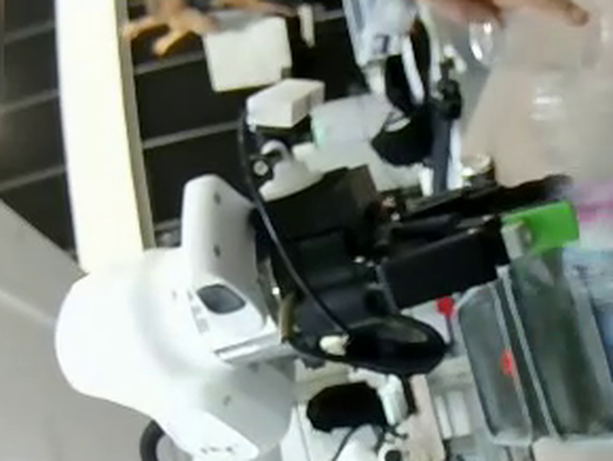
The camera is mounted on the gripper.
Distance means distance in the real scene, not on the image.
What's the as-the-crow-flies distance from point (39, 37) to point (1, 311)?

My estimate is 235.2 cm.

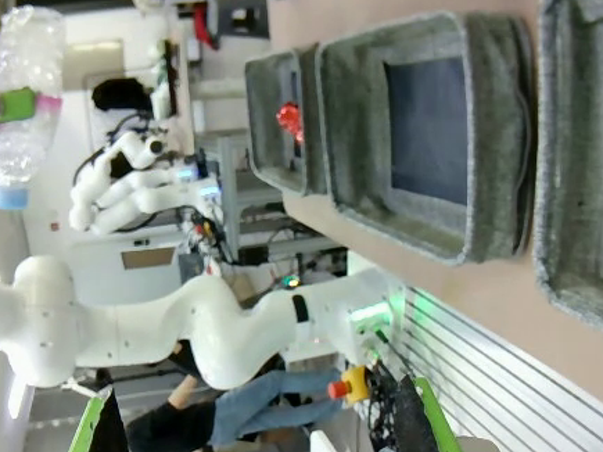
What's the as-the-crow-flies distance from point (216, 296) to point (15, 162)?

My estimate is 57.4 cm.

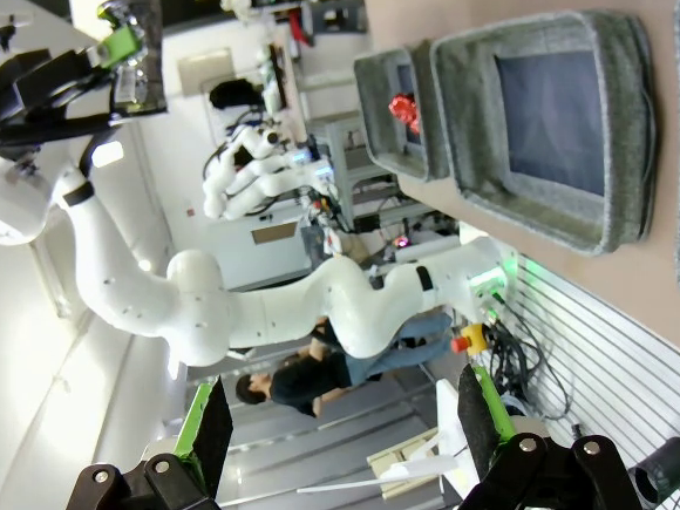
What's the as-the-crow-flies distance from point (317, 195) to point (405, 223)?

My estimate is 55.6 cm.

